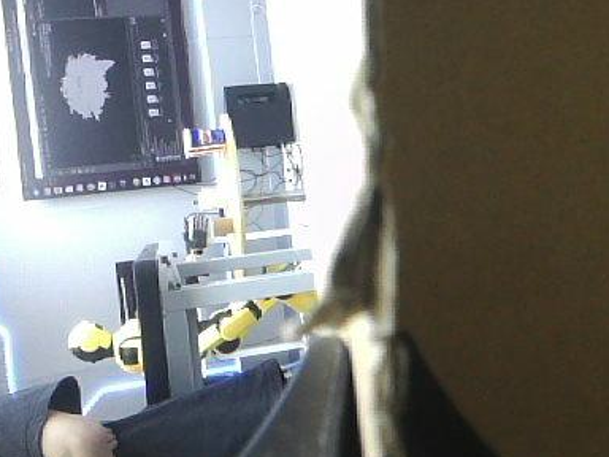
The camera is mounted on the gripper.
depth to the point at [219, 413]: 140 cm.
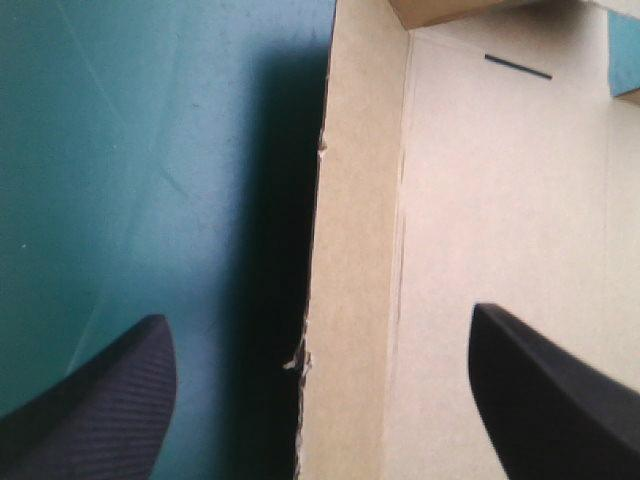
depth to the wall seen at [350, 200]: 23 cm.
